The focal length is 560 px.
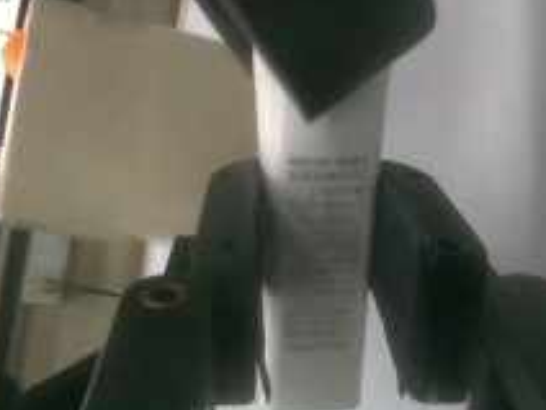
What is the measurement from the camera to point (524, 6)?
0.14m

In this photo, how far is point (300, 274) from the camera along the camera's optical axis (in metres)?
0.10

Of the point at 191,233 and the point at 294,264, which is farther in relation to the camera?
the point at 191,233

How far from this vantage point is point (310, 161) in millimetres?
90

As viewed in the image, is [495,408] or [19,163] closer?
[495,408]

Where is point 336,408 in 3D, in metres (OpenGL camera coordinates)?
(0.012, -0.040, -0.114)

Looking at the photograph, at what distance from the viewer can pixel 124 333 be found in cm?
6.5

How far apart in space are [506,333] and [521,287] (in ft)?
0.03

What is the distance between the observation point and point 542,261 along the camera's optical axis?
12.5 cm

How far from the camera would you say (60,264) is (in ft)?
4.48

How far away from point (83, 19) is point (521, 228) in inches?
6.13

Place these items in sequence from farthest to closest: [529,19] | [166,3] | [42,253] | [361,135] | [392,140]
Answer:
[166,3], [42,253], [392,140], [529,19], [361,135]

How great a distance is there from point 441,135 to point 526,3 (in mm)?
40

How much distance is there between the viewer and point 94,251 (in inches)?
55.99

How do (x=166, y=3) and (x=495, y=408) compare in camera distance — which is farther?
(x=166, y=3)

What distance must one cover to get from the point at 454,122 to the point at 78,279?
1367 mm

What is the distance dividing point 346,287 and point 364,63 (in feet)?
0.15

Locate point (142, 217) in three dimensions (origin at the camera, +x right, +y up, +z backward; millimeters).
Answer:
(-47, -4, -201)

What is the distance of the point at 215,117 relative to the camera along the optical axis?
0.688ft

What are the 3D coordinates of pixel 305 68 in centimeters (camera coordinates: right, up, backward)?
(0.4, 1.7, -7.0)

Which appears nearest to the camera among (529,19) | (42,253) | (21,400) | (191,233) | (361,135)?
(21,400)

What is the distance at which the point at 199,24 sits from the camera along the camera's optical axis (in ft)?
1.21

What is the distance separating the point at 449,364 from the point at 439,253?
0.054 feet
